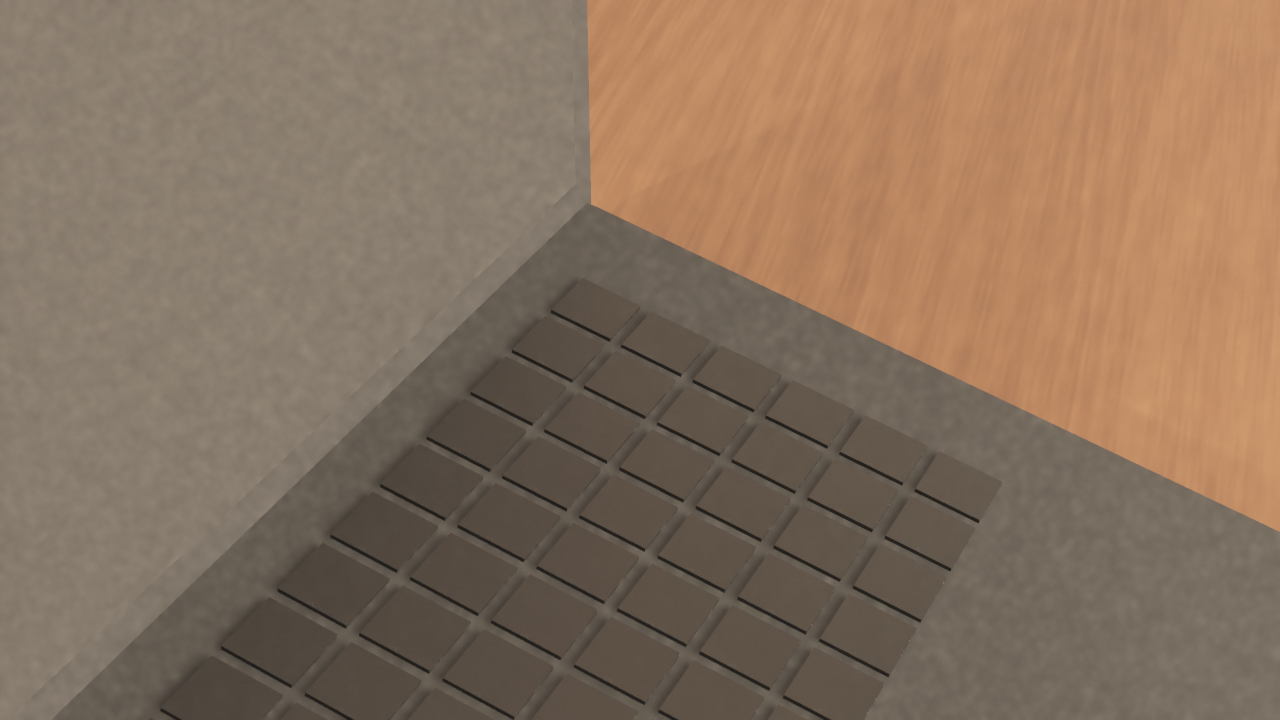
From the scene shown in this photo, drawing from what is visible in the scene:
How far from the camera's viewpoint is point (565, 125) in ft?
1.72

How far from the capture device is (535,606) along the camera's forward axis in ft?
1.43

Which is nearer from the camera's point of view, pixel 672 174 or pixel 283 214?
pixel 283 214

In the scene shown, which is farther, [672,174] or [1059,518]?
[672,174]

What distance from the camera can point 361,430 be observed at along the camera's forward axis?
46.7 centimetres

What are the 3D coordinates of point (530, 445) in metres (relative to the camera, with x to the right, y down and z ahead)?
(-0.024, 0.019, 0.473)

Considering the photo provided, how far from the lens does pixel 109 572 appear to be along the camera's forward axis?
39.6cm

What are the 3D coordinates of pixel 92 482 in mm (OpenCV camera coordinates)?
(-97, 22, 384)

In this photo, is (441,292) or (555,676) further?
(441,292)

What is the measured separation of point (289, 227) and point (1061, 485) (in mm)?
192

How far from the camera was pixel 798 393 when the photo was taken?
0.51m

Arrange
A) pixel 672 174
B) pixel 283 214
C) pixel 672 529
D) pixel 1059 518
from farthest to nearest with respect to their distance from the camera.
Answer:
pixel 672 174 → pixel 1059 518 → pixel 672 529 → pixel 283 214

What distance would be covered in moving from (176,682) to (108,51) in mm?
120

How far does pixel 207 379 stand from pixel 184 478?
1.9 cm

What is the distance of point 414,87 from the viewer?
0.45 metres

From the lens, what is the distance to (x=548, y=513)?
18.03 inches

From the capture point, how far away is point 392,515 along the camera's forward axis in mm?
448

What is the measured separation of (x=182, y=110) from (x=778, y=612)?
0.16 meters

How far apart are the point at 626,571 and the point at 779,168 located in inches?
7.29

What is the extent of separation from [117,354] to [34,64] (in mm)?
60

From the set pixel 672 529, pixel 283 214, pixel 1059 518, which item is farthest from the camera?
pixel 1059 518

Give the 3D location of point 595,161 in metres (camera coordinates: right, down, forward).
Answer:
(-0.012, -0.054, 0.585)

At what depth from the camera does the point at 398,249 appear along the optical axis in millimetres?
465
